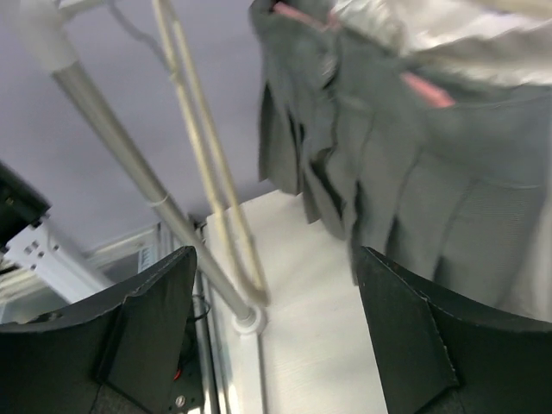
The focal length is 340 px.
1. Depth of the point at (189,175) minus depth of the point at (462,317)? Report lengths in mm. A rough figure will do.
About 645 millimetres.
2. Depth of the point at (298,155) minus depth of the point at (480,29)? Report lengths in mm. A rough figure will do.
About 265 millimetres.
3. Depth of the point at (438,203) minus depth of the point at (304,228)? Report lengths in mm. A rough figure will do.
About -485 millimetres.
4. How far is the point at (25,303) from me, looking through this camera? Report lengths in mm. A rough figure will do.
It's 766 millimetres away.
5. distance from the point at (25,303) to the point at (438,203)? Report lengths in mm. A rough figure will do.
Close to 907 millimetres.
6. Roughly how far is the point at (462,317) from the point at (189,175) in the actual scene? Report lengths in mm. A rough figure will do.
roughly 692 millimetres
